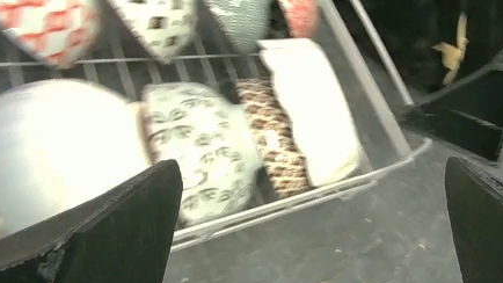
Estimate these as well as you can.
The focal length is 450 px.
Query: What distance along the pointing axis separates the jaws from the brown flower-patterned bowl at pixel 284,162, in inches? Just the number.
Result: 4
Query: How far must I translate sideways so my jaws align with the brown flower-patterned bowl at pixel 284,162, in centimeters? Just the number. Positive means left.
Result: +2
